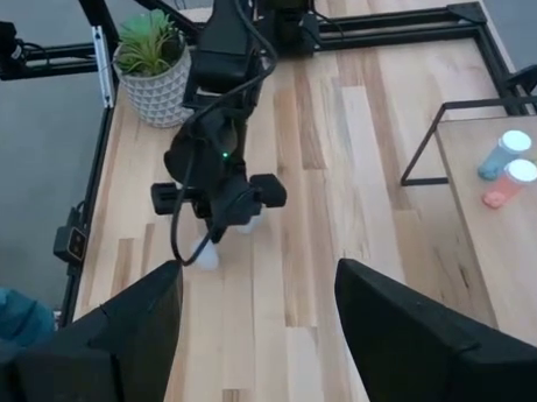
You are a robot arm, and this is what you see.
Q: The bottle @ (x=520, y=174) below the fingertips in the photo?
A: nope
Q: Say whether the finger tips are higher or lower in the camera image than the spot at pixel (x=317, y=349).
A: higher
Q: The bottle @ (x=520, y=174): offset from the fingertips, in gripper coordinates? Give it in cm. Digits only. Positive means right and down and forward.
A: 28.1, 3.9, 26.8
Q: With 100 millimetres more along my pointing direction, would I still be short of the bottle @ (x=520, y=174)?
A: yep
